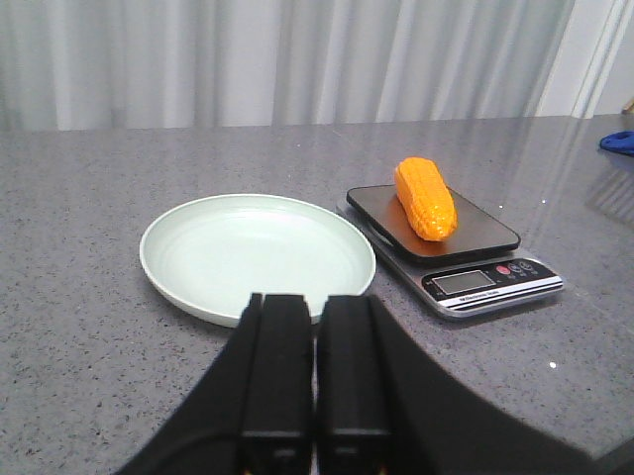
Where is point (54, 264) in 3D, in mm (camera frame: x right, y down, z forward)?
(-218, 41, 407)

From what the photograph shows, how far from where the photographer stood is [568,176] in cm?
76.3

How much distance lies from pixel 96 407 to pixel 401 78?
77.7 cm

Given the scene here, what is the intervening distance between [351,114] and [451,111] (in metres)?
0.232

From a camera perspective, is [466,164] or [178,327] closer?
[178,327]

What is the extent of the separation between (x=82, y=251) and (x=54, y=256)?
2.1 centimetres

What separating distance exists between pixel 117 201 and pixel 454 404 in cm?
50.5

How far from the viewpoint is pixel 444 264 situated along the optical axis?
43.2 centimetres

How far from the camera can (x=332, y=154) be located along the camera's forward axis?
73.0 centimetres

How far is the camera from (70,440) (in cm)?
26.8

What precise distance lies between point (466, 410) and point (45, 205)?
0.518m

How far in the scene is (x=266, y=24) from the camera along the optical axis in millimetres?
733

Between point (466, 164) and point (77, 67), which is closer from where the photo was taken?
point (77, 67)

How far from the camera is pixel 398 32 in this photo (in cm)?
85.5

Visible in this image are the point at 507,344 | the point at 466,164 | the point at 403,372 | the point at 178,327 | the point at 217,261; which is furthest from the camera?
the point at 466,164

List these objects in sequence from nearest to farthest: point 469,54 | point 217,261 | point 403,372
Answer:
point 403,372 → point 217,261 → point 469,54

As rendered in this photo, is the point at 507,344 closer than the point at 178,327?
No

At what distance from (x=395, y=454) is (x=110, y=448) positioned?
0.247 meters

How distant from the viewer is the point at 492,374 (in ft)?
1.160

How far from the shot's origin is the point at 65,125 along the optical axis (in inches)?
26.54

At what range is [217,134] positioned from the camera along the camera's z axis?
75.0 cm

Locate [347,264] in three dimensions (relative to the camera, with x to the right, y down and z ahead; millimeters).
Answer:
(27, 45, 440)

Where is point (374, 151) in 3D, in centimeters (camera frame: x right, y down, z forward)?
(9.0, -10.0, 76.2)
